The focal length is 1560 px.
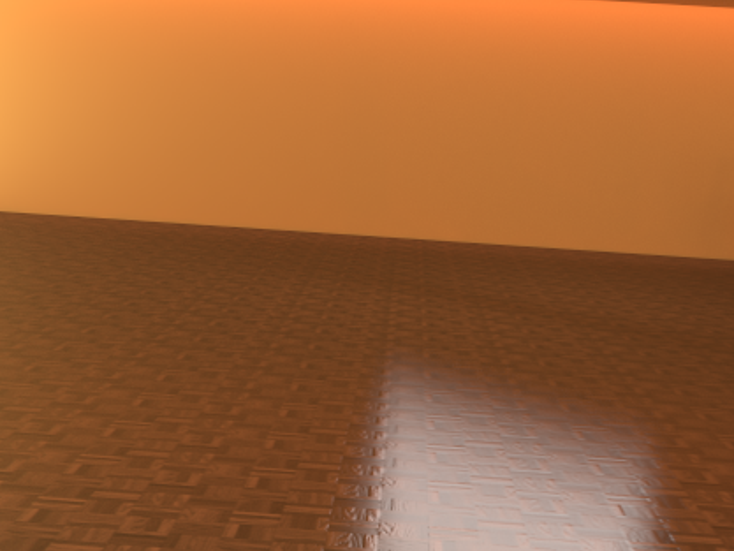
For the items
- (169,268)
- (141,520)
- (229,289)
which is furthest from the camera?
(169,268)

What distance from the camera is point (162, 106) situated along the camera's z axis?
431 inches

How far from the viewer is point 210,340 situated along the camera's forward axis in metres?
5.76

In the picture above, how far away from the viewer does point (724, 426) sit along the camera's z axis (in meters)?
4.76

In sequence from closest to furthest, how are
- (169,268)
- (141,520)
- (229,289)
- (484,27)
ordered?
1. (141,520)
2. (229,289)
3. (169,268)
4. (484,27)

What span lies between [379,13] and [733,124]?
258 cm

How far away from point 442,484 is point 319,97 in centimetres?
737

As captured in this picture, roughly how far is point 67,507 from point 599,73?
8.06m

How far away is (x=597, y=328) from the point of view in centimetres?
683

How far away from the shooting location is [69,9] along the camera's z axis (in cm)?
1091

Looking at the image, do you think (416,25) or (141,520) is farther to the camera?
(416,25)

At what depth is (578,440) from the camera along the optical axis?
14.4 feet

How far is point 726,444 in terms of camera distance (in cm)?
449

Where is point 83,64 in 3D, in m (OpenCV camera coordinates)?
(-2.01, -1.50, 10.94)

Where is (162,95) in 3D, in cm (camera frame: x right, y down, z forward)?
(-145, -127, 1095)

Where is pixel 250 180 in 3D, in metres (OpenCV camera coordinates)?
(-0.82, -0.67, 11.00)

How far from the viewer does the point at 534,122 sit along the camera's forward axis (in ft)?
35.8

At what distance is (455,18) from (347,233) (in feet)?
5.53

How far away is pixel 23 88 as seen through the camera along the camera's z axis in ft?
36.0

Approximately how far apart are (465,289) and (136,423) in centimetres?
394

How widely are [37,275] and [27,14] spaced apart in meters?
4.06

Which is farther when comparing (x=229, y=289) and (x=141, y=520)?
(x=229, y=289)

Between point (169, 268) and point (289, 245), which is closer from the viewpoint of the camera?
point (169, 268)
